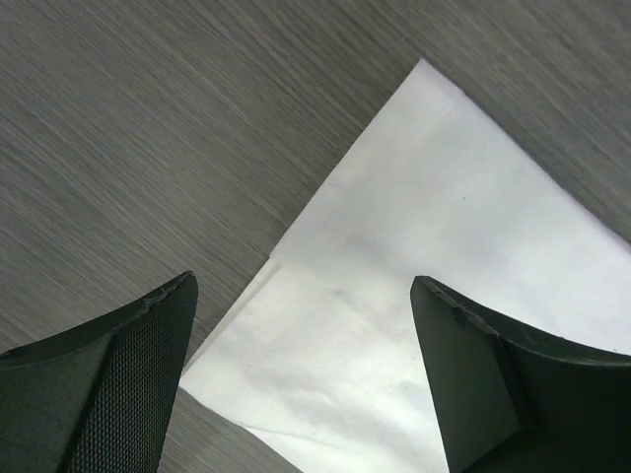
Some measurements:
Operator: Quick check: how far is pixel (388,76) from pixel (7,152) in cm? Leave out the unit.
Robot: 22.0
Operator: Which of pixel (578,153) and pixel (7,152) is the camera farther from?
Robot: pixel (7,152)
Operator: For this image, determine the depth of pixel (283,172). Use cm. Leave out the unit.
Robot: 20.9
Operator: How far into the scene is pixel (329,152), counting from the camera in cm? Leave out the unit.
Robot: 20.5
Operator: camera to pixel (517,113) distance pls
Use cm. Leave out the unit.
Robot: 19.1
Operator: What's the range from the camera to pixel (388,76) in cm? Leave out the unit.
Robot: 19.4
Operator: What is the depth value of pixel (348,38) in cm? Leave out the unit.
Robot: 19.1
